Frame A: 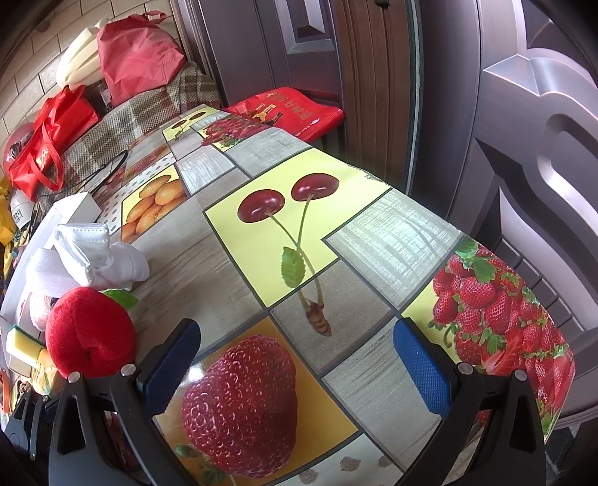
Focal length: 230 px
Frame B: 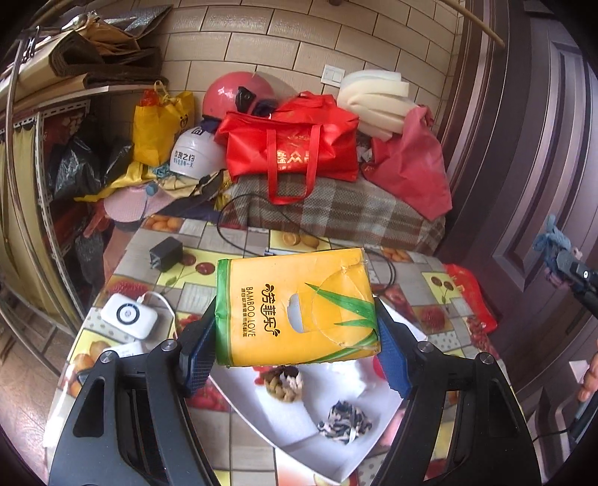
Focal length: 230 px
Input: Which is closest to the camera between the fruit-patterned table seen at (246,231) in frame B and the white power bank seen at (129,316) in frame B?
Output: the white power bank
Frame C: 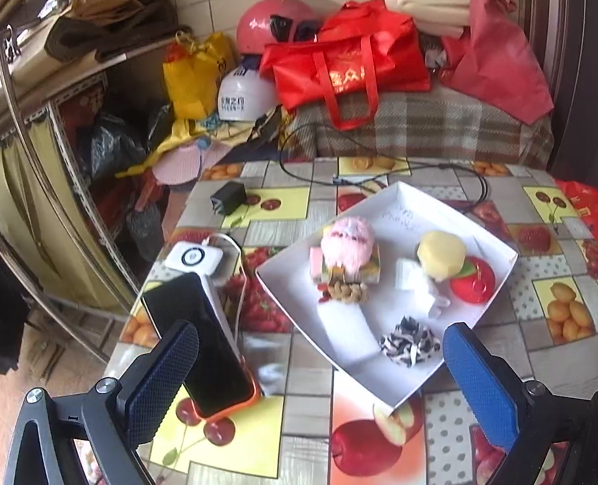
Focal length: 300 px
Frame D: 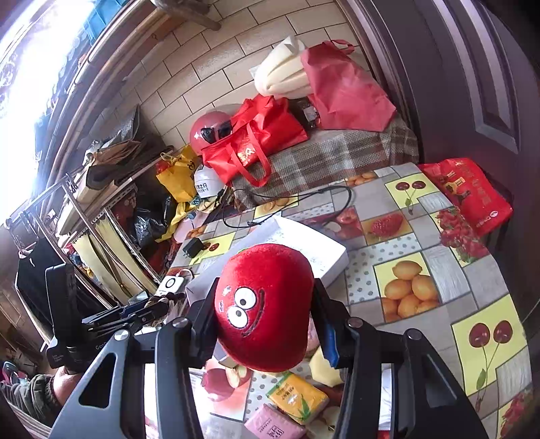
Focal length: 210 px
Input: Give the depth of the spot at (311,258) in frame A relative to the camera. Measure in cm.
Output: about 14.3 centimeters
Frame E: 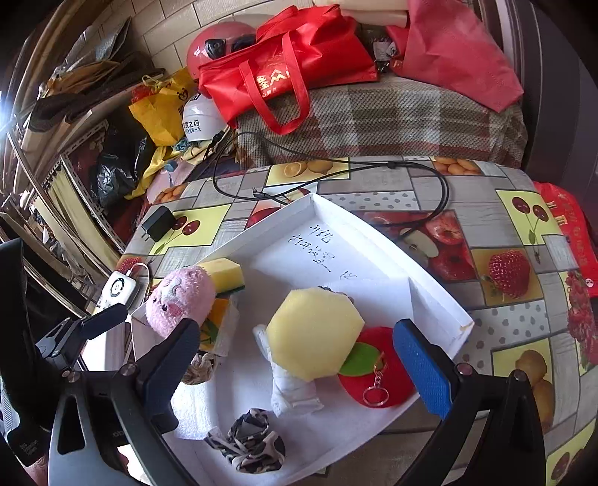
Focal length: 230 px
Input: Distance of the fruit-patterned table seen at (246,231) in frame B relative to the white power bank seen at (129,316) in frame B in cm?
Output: about 34.0 centimeters
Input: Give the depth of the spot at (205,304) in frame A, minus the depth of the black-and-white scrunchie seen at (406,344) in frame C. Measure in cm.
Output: -15.4 centimeters
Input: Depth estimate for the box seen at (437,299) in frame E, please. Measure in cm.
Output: about 18.0 centimeters
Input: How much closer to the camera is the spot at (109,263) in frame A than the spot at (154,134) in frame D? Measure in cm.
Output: 91.7 centimeters
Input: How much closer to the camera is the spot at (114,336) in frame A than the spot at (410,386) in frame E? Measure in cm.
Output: 3.8 centimeters
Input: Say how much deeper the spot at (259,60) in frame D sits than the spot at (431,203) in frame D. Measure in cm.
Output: about 39.1 centimeters
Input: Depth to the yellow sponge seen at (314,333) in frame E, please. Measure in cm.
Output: about 14.8 centimeters
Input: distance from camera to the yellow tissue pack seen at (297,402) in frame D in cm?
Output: about 19.2 centimeters
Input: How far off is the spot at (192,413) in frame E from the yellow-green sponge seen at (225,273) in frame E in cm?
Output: about 15.3 centimeters
